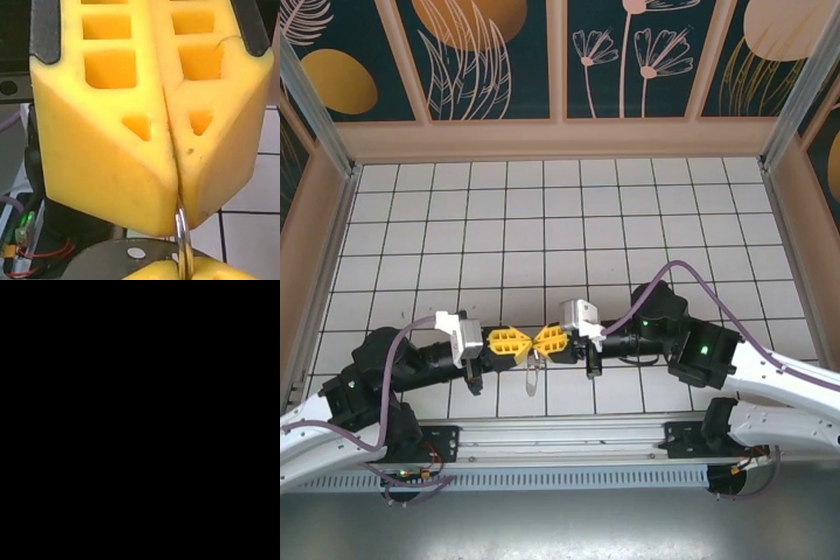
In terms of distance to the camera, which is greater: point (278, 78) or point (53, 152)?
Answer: point (278, 78)
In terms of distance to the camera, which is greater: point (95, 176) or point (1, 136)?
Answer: point (1, 136)
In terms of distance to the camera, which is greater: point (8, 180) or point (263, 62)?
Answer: point (8, 180)
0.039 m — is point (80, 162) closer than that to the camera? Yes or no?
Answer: no
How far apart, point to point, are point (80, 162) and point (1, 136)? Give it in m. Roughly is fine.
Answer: 0.53 m
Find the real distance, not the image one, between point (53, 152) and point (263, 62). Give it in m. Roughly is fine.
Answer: 0.05 m
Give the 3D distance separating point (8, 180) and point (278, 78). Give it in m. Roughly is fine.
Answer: 0.43 m
